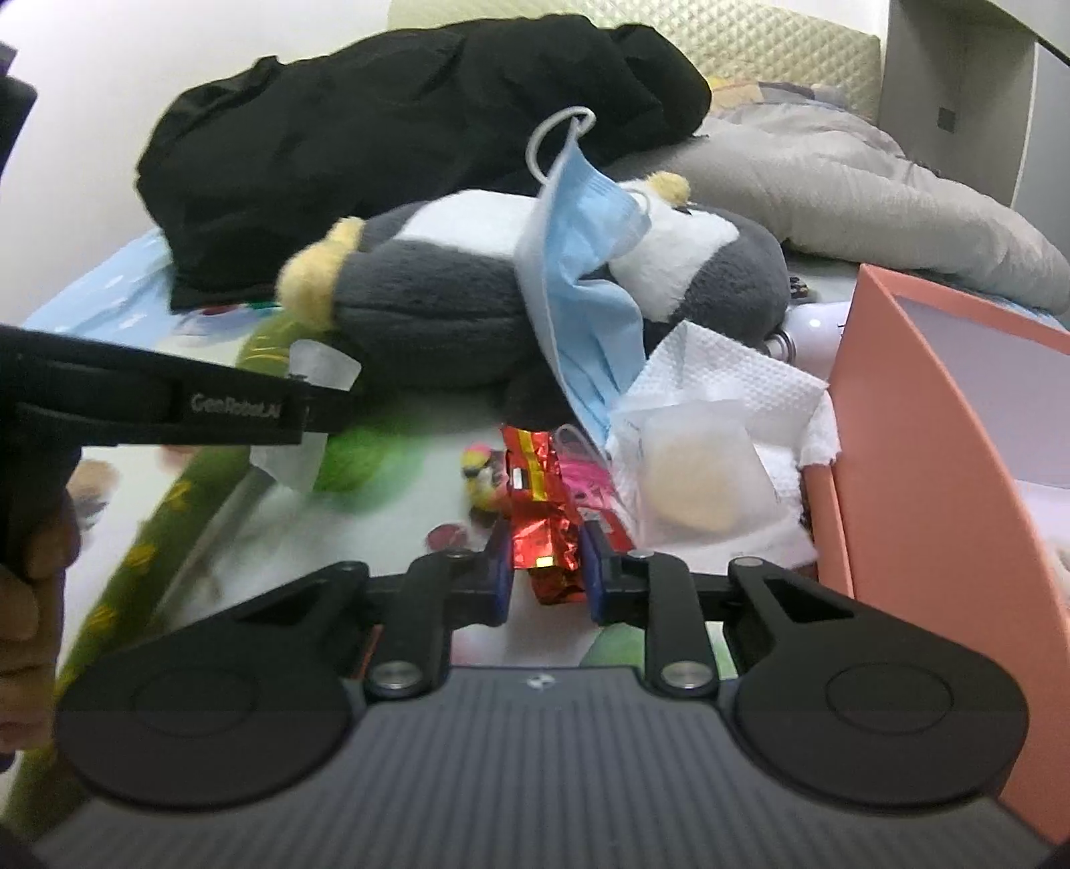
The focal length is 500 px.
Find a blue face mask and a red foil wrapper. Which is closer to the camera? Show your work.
Blue face mask: at (585, 221), depth: about 23.0 cm
Red foil wrapper: at (544, 520), depth: about 13.8 cm
Depths: 13.8 < 23.0
Closer to the camera: red foil wrapper
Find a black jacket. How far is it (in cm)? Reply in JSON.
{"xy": [254, 161], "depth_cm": 37.5}
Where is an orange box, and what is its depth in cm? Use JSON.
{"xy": [949, 390], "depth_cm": 12.1}
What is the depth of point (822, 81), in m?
1.234
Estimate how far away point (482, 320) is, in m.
0.241
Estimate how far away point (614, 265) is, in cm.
26.8
